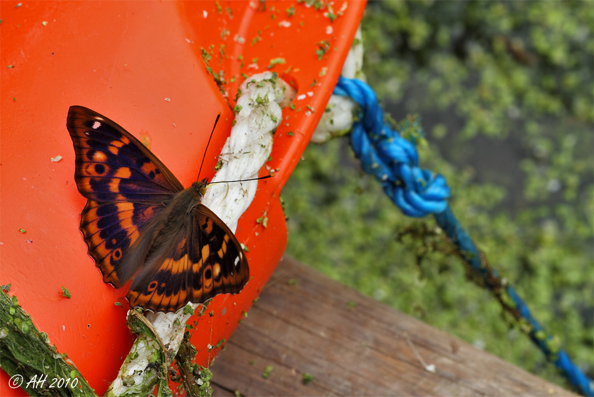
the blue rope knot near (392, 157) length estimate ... 1.8 inches
